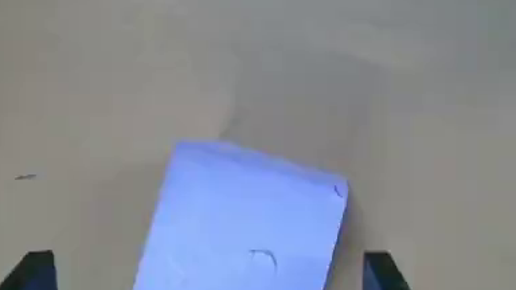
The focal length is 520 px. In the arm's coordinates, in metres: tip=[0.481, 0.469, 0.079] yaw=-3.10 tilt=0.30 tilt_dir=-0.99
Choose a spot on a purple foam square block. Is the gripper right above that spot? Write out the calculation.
Purple foam square block: pixel (243, 251)
Going straight down, the gripper lands at: (225, 245)
Gap right in the image ≈ 0.006 m
Gap up in the image ≈ -0.001 m
Image right, in the arm's axes = (cos(yaw), sin(yaw)) = (cos(-3.10), sin(-3.10)) = (-0.999, -0.042)
Image up, in the arm's axes = (-sin(yaw), cos(yaw)) = (0.042, -0.999)
Move = gap right · image right + gap up · image up = 0.006 · (-0.999, -0.042) + (-0.001) · (0.042, -0.999) = (-0.006, 0.001) m
Goal = tip + move = (0.481, 0.469) + (-0.006, 0.001) = (0.475, 0.470) m
Distance to move = √((-0.006)² + 0.001²) = 0.006 m
Lined up (within 0.02 m)? 0.006 < 0.02, so yes
